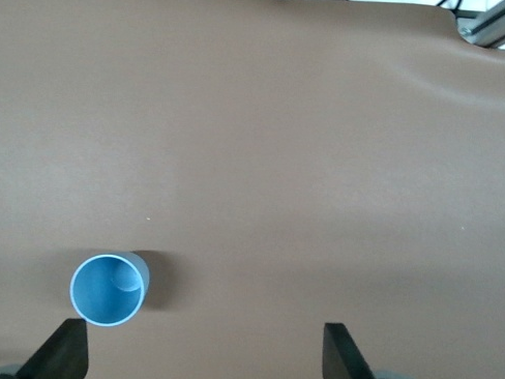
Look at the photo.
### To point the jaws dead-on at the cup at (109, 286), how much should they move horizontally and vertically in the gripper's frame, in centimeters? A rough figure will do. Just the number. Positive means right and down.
(-15, 9)

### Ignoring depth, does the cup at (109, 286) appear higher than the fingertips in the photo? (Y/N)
Y

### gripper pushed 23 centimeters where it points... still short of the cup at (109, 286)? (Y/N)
Y

